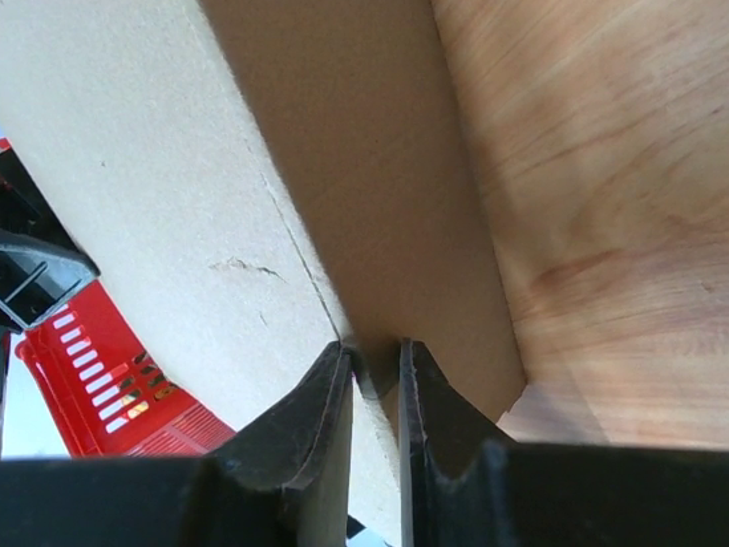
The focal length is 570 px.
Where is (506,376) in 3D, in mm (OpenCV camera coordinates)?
(47, 34, 186)

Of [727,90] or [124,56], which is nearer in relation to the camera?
[727,90]

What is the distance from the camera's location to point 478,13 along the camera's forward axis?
12.2cm

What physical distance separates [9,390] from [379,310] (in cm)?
94.9

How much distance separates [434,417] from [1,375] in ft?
1.54

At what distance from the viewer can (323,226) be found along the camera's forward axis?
12.6 cm

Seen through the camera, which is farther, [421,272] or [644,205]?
[421,272]

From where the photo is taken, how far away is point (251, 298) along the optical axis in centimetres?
17.4

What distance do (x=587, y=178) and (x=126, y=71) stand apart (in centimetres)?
11.7

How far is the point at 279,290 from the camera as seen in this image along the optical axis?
154 millimetres

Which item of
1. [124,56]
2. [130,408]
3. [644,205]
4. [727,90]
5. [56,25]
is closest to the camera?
[727,90]

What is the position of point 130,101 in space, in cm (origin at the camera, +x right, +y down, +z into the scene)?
(-6.4, -4.7, 15.7)

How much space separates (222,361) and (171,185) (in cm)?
9.9

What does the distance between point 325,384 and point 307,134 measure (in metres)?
0.05

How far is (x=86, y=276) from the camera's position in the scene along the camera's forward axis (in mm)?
327

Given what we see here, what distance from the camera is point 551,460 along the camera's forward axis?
33 millimetres

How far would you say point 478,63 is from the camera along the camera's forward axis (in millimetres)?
131

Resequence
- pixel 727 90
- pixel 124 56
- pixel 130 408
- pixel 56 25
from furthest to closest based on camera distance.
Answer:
pixel 130 408 → pixel 56 25 → pixel 124 56 → pixel 727 90

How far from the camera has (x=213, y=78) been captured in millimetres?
116

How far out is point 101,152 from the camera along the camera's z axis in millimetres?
200

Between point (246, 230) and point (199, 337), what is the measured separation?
0.383ft

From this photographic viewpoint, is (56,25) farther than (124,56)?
Yes

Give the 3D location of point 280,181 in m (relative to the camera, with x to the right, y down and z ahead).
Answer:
(-0.017, -0.019, 0.120)
